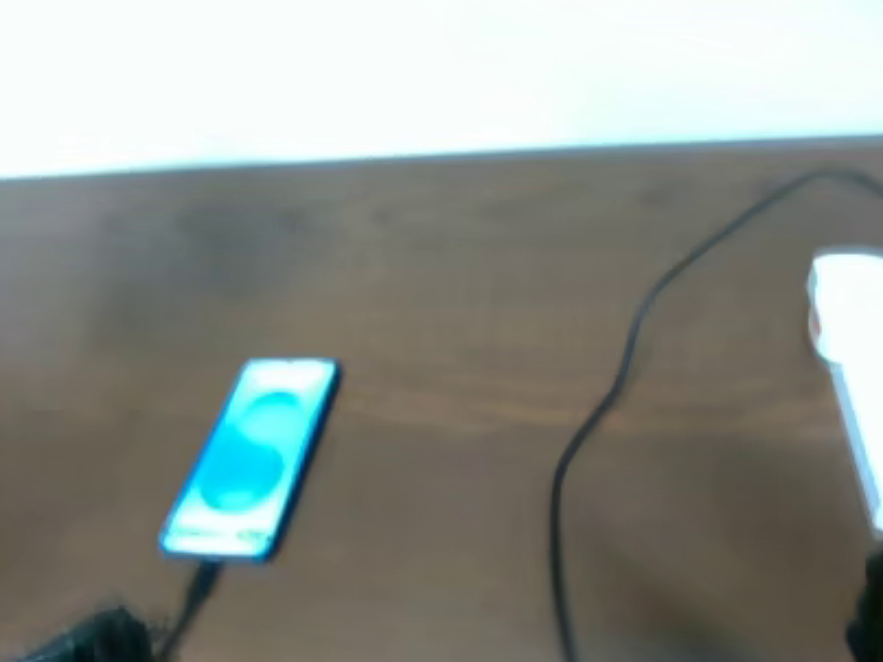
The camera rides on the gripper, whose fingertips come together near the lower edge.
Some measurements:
How much reach is still needed along the approach axis to get level with the phone at x=239, y=494? A rough figure will do. Reply in plain English. 0.30 m from the fingertips.
Which direction and how far sideways to align the fingertips with the phone at x=239, y=494? A rough figure will do. Reply in plain English. Probably 0.15 m to the left.
